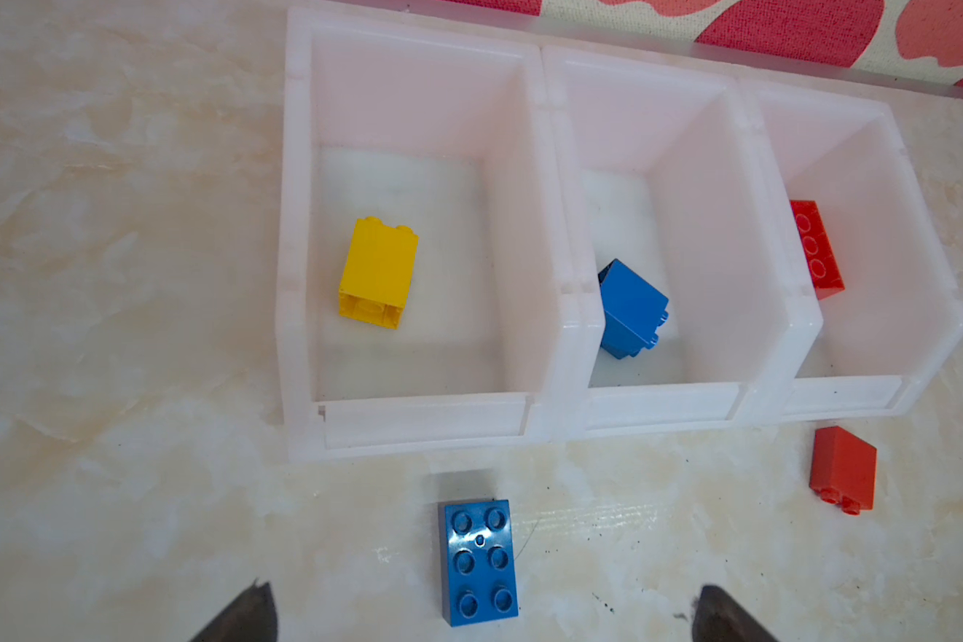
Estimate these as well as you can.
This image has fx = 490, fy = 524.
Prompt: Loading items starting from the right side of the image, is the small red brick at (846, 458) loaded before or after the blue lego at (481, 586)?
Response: Before.

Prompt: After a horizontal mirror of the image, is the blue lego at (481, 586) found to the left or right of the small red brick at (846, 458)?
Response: Right.

